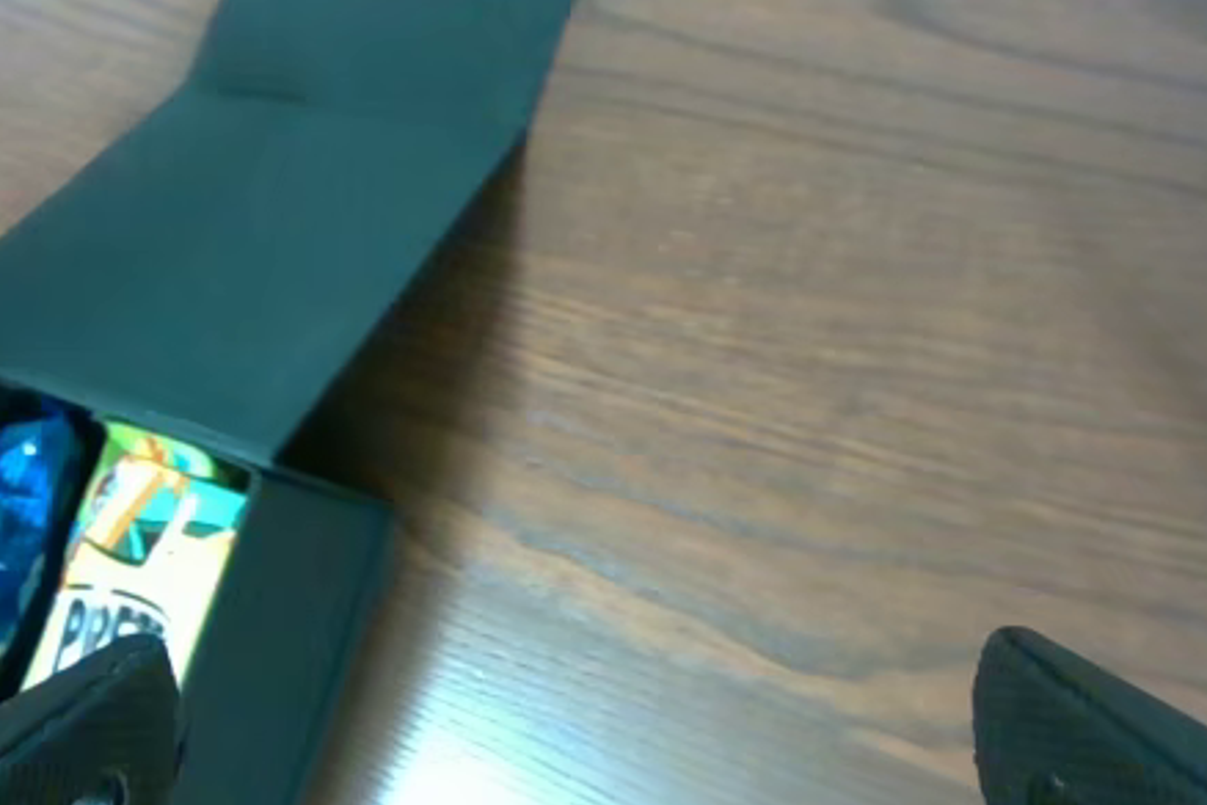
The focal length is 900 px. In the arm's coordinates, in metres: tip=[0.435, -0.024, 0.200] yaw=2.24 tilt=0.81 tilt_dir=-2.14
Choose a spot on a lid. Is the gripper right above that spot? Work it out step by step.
Lid: at (180, 296)
Going straight down, the gripper lands at: (781, 684)
Error right in the image ≈ -0.205 m
Error up in the image ≈ 0.136 m
Image right, in the arm's axes = (cos(yaw), sin(yaw)) = (cos(2.24), sin(2.24)) = (-0.620, 0.784)
Image up, in the arm's axes = (-sin(yaw), cos(yaw)) = (-0.784, -0.620)
Move = error right * image right + error up * image up = -0.205 * (-0.620, 0.784) + 0.136 * (-0.784, -0.620) = (0.020, -0.245) m
Target = tip + move = (0.435, -0.024) + (0.020, -0.245) = (0.455, -0.269) m
Length of the move = sqrt(0.020^2 + (-0.245)^2) = 0.246 m
Lined up (within 0.02 m)? 0.246 >= 0.02, so no
